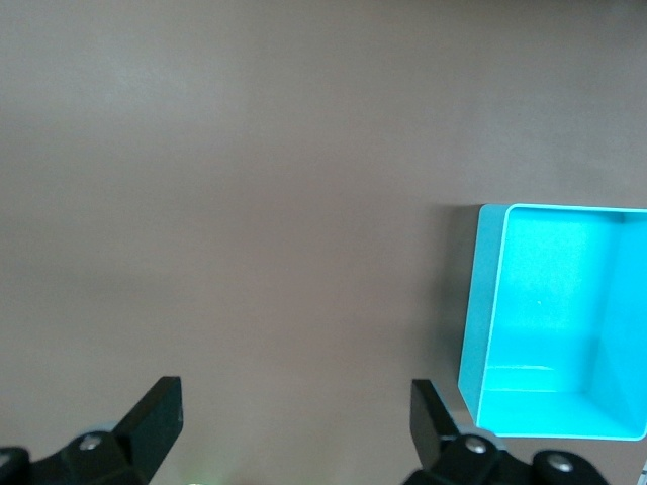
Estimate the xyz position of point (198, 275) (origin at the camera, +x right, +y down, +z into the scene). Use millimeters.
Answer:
(-189, 46, 580)

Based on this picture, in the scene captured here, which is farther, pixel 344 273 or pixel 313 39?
pixel 344 273

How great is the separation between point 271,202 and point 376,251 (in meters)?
0.169

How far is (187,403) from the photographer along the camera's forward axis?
24.52 inches

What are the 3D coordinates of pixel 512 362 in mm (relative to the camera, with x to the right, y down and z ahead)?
(298, 190, 623)

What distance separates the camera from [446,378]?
625mm

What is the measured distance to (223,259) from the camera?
1.890ft

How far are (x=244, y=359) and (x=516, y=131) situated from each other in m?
0.525

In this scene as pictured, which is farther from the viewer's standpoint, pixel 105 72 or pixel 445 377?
pixel 445 377

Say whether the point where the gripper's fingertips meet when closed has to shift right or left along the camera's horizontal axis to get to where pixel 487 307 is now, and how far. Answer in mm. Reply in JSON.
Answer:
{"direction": "right", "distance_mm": 227}

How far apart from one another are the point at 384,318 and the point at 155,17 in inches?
20.72

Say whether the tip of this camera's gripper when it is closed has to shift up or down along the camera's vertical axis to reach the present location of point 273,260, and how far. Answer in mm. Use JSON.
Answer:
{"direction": "up", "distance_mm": 36}

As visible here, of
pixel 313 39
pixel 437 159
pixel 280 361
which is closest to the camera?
pixel 313 39

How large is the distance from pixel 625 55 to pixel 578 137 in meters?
0.120

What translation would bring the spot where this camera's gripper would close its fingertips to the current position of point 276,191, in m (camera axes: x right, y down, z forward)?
(-0.060, -0.135, 0.394)

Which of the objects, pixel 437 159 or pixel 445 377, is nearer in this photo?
pixel 437 159

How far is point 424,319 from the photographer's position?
0.604m

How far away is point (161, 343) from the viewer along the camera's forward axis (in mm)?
601

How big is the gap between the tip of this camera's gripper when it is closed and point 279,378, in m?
0.483

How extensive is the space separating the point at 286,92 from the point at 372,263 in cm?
27.0

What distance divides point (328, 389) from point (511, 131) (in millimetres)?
474

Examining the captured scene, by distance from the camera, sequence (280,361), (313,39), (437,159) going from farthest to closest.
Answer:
1. (280,361)
2. (437,159)
3. (313,39)

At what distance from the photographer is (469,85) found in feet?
1.754

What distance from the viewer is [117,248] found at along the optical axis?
56.9 centimetres

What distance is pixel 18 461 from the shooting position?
10.1 cm

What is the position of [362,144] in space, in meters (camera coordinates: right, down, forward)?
(0.051, -0.139, 0.548)

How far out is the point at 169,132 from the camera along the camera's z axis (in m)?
0.538
